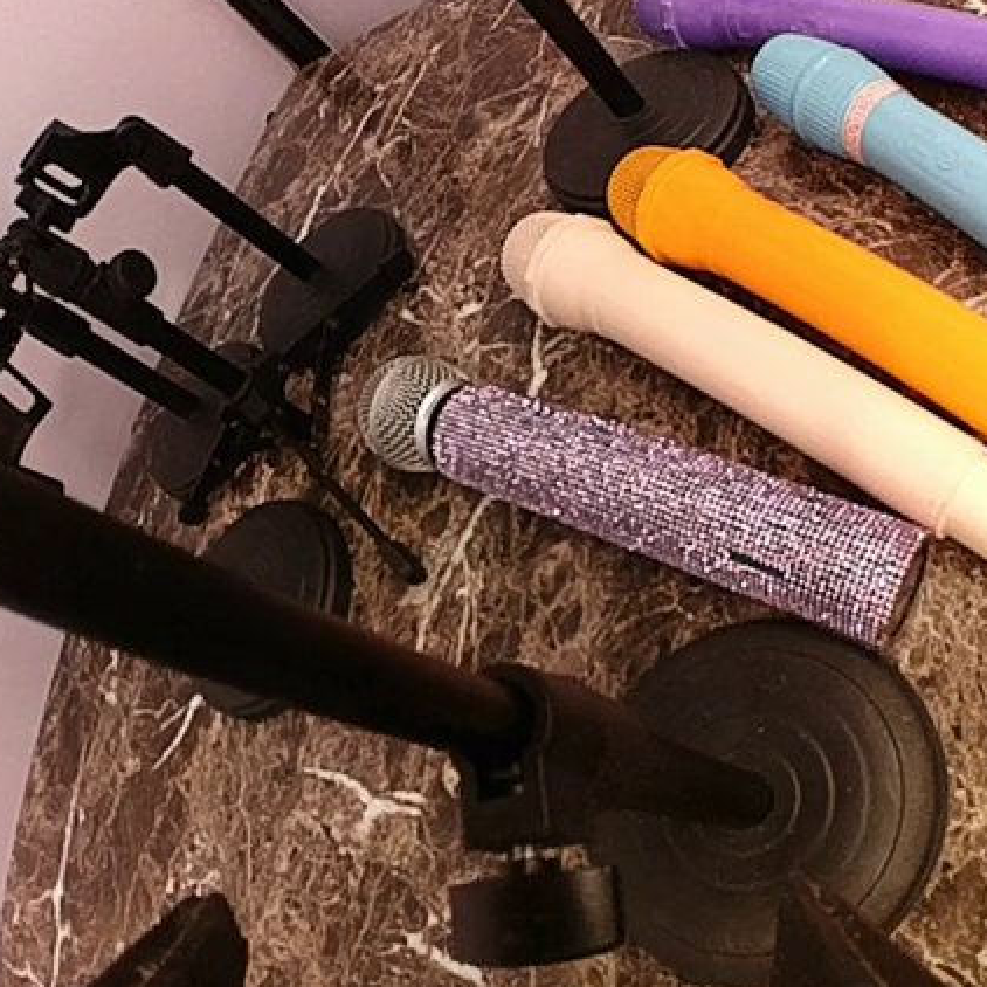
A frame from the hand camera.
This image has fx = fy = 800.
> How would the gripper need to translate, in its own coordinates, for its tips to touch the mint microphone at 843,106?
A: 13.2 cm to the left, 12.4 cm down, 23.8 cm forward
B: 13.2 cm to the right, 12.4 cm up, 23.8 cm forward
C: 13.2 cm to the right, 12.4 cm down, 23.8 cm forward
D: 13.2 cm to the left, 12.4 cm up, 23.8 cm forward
B
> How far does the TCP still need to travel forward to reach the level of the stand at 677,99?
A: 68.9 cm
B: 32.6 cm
B
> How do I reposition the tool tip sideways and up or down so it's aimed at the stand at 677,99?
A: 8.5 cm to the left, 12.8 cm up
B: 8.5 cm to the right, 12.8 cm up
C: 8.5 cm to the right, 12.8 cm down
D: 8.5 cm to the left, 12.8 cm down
B
